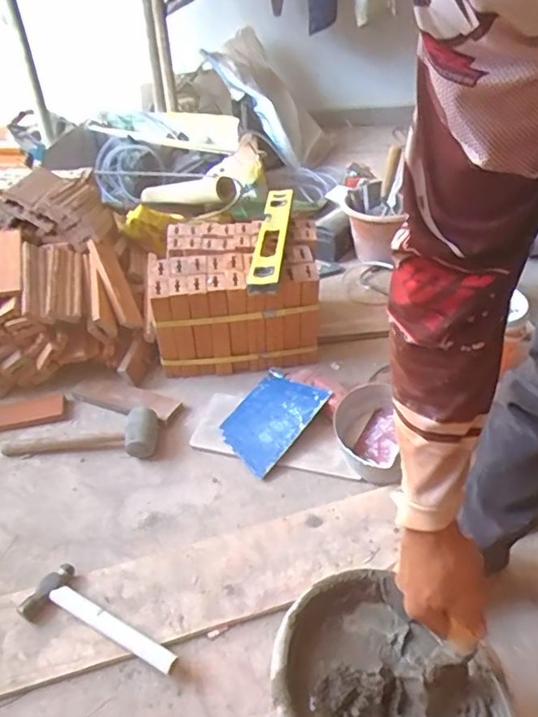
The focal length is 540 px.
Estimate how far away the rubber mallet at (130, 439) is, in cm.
106.1
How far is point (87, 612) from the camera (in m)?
0.76
